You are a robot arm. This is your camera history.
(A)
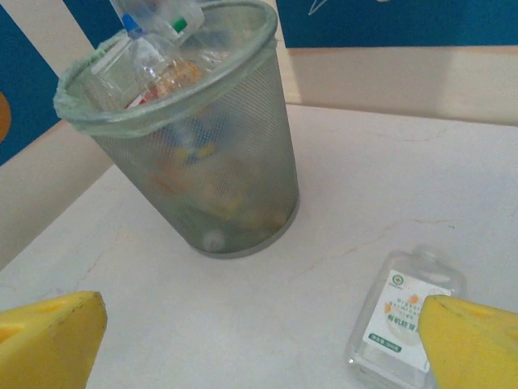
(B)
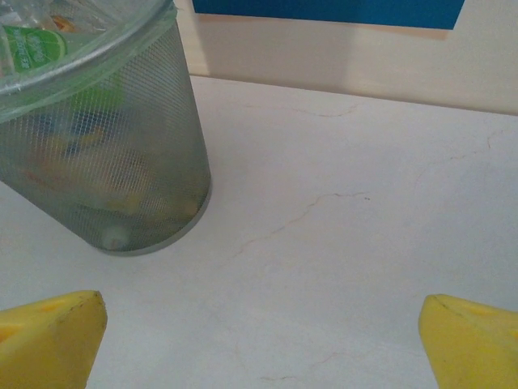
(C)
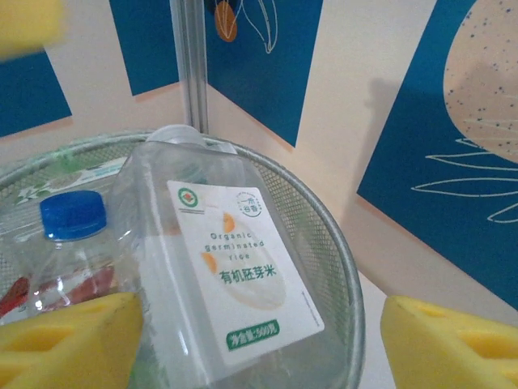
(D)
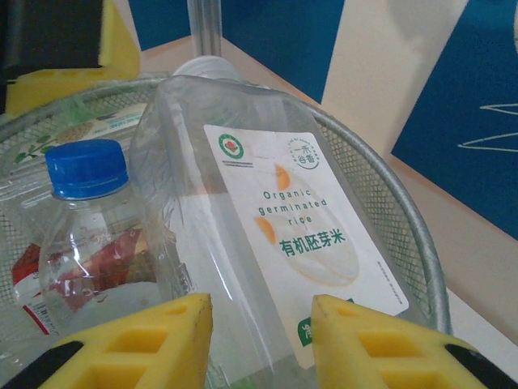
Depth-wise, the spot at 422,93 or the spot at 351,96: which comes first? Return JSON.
{"value": "spot at 422,93"}
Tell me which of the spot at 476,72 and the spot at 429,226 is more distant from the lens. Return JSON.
{"value": "spot at 429,226"}
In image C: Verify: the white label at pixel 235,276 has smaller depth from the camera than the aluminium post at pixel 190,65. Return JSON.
{"value": true}
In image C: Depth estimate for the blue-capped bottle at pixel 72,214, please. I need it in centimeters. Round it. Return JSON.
{"value_cm": 16}
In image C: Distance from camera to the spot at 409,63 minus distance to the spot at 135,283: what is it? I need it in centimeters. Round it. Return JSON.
{"value_cm": 17}
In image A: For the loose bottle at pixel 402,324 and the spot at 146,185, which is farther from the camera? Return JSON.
{"value": "spot at 146,185"}
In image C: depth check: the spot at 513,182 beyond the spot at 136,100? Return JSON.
{"value": false}
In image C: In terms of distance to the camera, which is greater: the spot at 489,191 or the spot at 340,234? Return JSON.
{"value": "spot at 489,191"}
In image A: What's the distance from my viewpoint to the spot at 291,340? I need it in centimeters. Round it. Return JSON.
{"value_cm": 38}
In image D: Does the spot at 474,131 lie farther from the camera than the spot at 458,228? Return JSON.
{"value": false}
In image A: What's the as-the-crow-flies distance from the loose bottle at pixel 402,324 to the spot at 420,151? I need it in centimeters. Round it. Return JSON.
{"value_cm": 31}
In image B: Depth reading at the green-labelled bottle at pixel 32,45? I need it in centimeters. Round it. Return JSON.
{"value_cm": 22}
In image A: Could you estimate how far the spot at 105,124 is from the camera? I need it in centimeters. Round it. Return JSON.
{"value_cm": 28}
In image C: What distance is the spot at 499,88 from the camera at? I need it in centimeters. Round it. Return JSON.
{"value_cm": 27}
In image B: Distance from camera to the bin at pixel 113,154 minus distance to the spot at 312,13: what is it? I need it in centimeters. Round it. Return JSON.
{"value_cm": -22}
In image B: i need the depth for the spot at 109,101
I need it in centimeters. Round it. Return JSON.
{"value_cm": 25}
